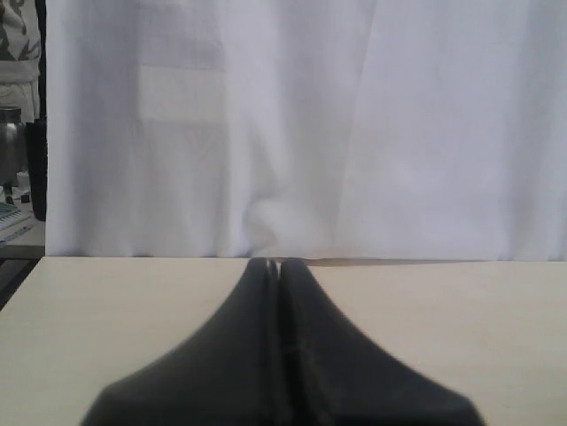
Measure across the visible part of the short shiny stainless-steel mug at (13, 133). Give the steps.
Actual size ≈ 14.1 cm
Opposite edges: (13, 106), (13, 181)
Size in pixels = 181 − 106 = 75 px
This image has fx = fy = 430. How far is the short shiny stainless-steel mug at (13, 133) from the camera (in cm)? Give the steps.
Distance from the camera = focal length × actual size / size in pixels = 430 × 14.1 / 75 = 80.8 cm
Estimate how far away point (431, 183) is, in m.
0.671
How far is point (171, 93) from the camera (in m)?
0.580
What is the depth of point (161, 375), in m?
0.062
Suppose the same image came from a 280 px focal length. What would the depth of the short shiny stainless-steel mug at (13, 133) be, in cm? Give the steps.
Distance from the camera = focal length × actual size / size in pixels = 280 × 14.1 / 75 = 52.6 cm
